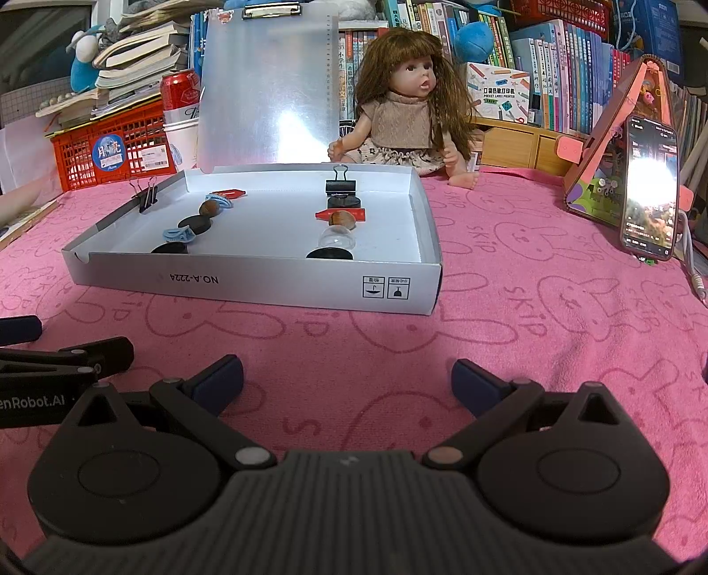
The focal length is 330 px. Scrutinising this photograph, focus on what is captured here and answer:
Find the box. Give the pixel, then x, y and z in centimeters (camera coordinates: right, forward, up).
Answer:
(266, 283), at (-5.1, 19.4, -0.1)

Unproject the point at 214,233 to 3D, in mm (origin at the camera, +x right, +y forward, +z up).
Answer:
(-126, 288, 45)

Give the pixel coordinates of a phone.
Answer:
(651,186)

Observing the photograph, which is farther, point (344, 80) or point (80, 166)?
point (80, 166)

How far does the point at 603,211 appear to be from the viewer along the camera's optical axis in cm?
33.7

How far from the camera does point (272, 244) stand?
10.61 inches

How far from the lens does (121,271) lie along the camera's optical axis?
0.664 feet

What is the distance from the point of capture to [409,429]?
0.442 ft

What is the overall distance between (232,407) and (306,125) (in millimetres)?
436

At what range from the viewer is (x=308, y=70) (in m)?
0.443

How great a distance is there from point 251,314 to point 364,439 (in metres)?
0.106

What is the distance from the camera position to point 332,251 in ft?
0.810

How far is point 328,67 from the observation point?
1.446 feet

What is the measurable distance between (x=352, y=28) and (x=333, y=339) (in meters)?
0.518

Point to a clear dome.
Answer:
(337, 238)

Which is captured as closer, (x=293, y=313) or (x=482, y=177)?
(x=293, y=313)

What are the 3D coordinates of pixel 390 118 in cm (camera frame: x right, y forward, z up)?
(5.8, 43.3, 23.5)

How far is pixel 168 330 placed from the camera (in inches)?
7.21

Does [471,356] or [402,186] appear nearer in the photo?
[471,356]

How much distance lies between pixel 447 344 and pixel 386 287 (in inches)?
1.89
